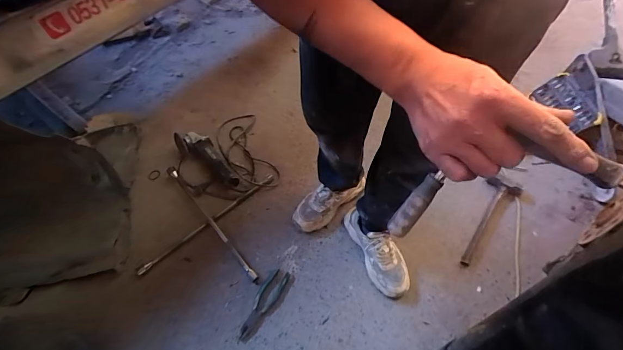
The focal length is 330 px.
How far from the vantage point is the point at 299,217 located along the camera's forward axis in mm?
1005

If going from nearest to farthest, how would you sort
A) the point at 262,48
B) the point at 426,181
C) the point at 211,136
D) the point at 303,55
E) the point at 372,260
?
the point at 426,181, the point at 303,55, the point at 372,260, the point at 211,136, the point at 262,48

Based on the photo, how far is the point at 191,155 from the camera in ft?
3.857

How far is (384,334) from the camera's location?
34.44 inches

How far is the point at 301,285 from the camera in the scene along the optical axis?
3.128ft

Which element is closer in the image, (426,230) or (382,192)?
(382,192)

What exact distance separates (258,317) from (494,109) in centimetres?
83.7

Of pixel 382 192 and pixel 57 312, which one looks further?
pixel 57 312

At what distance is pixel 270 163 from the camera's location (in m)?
1.202

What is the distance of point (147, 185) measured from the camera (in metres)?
1.132

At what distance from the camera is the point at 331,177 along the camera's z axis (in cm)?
96.2

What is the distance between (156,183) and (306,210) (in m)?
0.556

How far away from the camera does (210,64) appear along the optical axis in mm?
1509

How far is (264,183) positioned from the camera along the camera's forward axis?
113.9cm

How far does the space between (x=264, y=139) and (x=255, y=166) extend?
135 millimetres

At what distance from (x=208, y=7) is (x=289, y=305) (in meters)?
1.556

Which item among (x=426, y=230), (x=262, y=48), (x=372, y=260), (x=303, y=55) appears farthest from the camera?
(x=262, y=48)

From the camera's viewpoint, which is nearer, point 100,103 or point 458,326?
point 458,326

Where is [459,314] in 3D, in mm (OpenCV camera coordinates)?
(400, 378, 887)

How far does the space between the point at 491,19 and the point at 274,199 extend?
2.731 ft

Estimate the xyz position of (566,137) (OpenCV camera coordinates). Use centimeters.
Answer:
(18.3, -2.7, 23.5)

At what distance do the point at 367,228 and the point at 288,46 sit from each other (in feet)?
3.471

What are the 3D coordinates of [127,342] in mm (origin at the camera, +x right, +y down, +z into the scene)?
(-485, 441, 868)
